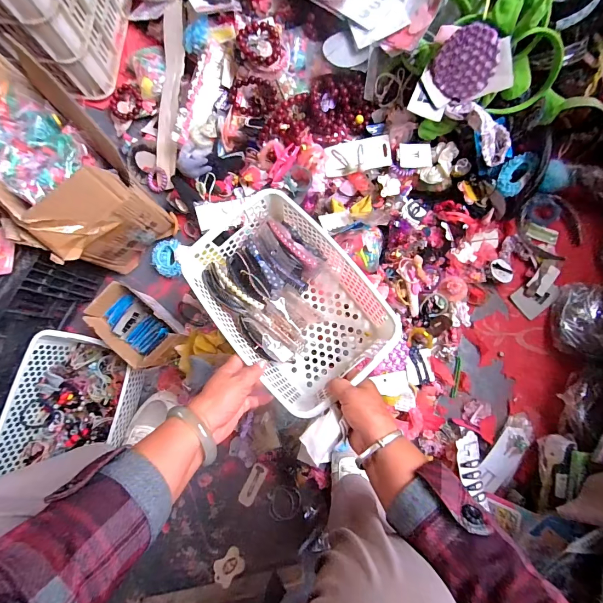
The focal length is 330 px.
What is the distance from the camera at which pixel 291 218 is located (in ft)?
1.77

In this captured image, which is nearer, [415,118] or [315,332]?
[315,332]

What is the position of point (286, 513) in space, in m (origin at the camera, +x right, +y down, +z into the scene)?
(-0.028, 0.397, 0.617)

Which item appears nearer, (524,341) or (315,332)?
(315,332)

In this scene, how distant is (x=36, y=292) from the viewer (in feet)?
1.86

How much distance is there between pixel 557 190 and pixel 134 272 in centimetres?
90.2

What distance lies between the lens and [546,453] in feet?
1.92

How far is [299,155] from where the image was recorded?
26.36 inches

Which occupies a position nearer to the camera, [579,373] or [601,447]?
[601,447]

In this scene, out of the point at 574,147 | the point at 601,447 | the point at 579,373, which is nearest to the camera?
the point at 601,447

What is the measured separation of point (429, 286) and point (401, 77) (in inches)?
16.14

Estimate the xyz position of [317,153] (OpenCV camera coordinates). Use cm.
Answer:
(3.0, -28.7, 64.0)

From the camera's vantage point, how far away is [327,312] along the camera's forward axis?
0.55m

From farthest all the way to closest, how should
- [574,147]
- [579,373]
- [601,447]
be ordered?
[574,147], [579,373], [601,447]

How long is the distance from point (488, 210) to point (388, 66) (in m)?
0.34

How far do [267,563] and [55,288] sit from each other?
2.072 ft

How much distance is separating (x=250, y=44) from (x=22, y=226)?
0.50 metres

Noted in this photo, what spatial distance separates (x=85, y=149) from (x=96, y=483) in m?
0.48

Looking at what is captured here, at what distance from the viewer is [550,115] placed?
0.61 meters

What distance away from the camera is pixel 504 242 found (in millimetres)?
694

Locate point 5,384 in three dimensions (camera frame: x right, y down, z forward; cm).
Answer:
(-54.0, 15.2, 60.2)

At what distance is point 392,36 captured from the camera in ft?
1.95

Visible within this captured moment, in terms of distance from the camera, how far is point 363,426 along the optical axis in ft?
1.23
